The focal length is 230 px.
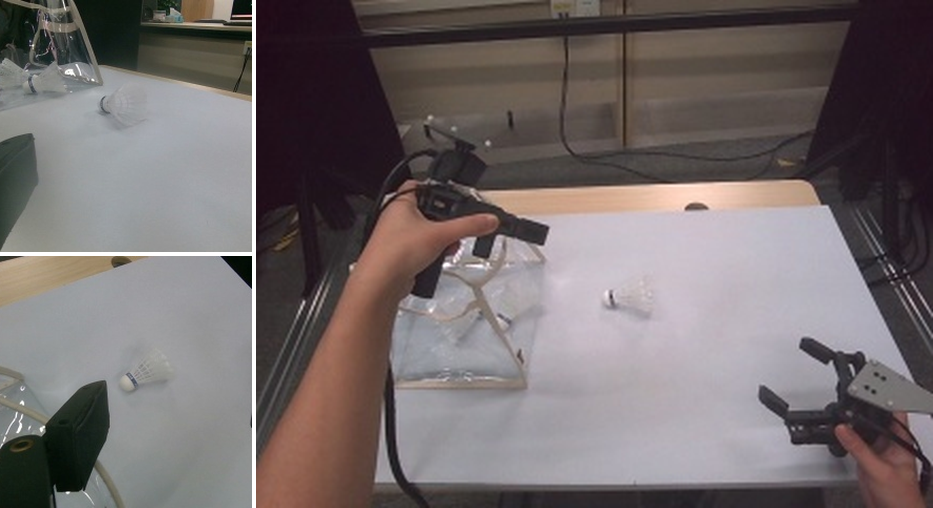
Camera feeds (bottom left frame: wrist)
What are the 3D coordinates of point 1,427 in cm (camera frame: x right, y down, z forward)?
(-15.6, 5.8, 31.4)

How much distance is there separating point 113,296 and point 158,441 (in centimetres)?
27.2

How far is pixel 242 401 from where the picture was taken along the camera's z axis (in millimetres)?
404

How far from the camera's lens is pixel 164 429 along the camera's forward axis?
35.5 cm

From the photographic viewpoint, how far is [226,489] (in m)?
0.34

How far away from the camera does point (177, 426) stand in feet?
1.18

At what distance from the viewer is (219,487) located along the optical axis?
33.6 centimetres

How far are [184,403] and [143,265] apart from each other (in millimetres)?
302

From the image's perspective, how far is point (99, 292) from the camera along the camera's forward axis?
427 mm

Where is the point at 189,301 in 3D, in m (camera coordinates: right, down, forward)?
(0.134, -0.172, 0.470)

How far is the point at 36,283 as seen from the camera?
43.1 centimetres

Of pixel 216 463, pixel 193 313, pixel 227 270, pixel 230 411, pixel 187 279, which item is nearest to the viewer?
pixel 216 463

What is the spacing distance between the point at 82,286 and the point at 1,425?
26.3 centimetres

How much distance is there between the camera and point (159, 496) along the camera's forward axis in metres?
0.32

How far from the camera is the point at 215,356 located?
0.43 m

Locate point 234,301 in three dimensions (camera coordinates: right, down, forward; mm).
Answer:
(252, -186, 499)

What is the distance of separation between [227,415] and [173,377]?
0.12 m

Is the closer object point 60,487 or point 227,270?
point 60,487

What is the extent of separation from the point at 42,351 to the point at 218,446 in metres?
0.32

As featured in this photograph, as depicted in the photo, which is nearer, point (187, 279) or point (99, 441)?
point (99, 441)

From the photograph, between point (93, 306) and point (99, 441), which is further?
point (93, 306)

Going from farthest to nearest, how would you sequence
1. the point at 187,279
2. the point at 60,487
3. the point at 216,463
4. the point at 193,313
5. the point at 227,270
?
the point at 227,270
the point at 187,279
the point at 193,313
the point at 216,463
the point at 60,487

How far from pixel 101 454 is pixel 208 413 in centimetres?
18.9
